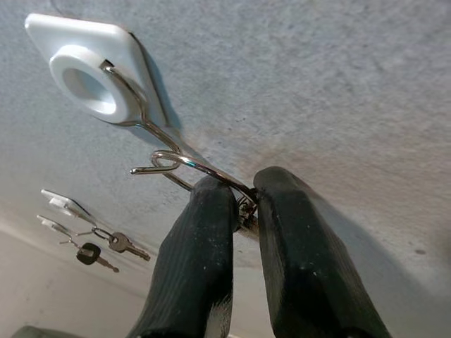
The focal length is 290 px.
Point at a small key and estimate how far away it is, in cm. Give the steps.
Location: (120, 242)
Endpoints: (110, 238), (149, 257)
Apparent span = √((149 − 110)² + (257 − 238)²) = 43 px
Physical span ≈ 4.9 cm
Distance = focal length × physical span ÷ apparent span = 290 × 4.9 ÷ 43 = 33.0 cm
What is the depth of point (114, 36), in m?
0.079
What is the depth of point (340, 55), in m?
0.064
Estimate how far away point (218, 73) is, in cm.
8.0
